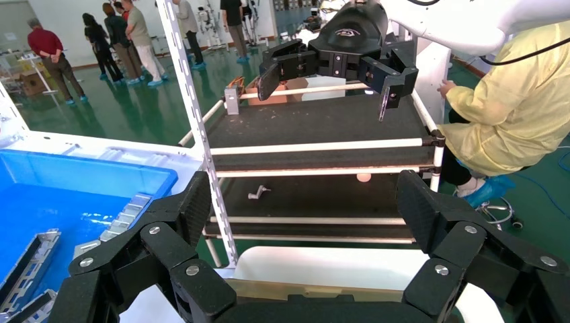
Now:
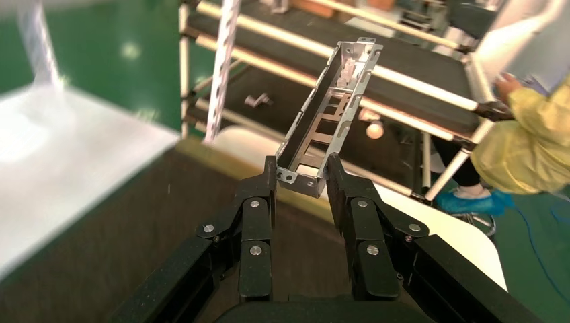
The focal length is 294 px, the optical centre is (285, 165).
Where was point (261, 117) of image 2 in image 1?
[265, 206]
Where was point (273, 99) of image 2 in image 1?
[270, 188]
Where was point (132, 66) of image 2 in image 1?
hidden
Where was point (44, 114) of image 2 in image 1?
hidden
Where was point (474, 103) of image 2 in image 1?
[420, 140]
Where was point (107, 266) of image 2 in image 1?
out of view
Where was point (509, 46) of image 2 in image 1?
[439, 59]
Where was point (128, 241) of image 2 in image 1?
out of view
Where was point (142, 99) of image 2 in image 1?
hidden
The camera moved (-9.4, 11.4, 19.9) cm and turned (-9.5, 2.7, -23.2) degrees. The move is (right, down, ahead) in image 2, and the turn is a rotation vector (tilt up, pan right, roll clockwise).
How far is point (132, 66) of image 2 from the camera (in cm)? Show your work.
Same point in image 1: hidden, so can't triangulate
Depth ≈ 193.2 cm
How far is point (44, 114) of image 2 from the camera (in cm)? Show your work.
Same point in image 1: hidden, so can't triangulate
Depth ≈ 51.2 cm
